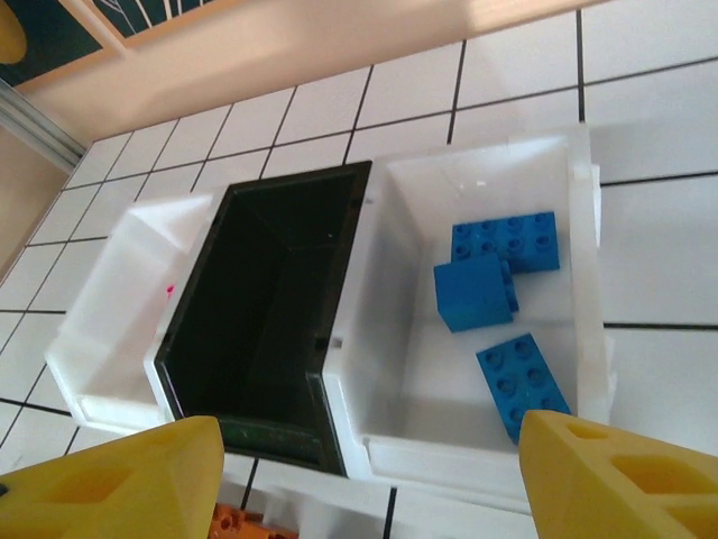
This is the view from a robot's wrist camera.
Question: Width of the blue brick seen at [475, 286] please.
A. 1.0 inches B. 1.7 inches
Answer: B

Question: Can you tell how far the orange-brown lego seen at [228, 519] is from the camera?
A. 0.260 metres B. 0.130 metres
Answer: A

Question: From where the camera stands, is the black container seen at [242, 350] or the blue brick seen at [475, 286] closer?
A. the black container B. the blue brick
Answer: B

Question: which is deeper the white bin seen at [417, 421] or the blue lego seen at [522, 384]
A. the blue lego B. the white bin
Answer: B

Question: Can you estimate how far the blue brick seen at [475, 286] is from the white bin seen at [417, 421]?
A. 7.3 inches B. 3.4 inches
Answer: B

